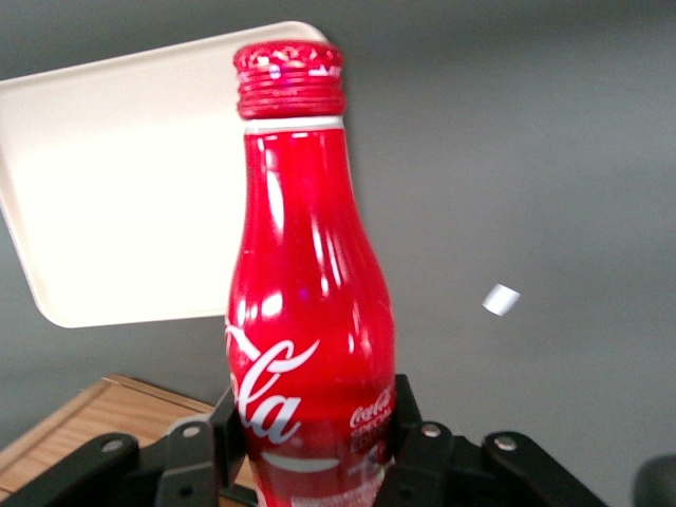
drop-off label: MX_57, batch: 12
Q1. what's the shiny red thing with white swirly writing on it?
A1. a coca-cola bottle

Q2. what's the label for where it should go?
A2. the drop-off label is MX_57.

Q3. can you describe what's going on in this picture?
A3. a black gripper is at the bottom of the view with a shiny red coca-cola bottle between its jaws. behind it there's a cream tray on a grey surface, with a small white scrap off to the right. something wooden pokes in at the lower left.

Q4. Camera distance of the bottle at column 308, row 317 (cm)?
A4. Roughly 9.0 centimeters.

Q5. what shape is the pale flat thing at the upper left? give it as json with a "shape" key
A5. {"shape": "rounded rectangle"}

